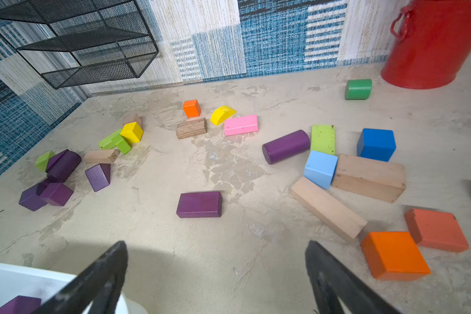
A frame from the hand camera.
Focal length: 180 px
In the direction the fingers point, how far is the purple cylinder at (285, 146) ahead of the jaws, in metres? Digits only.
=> 0.168
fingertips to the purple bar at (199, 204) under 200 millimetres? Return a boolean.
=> true
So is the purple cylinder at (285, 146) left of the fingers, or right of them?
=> right
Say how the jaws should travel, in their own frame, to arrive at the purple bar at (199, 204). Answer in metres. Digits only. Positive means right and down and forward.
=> -0.025, 0.080, 0.125
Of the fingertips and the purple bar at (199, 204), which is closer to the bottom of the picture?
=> the fingertips
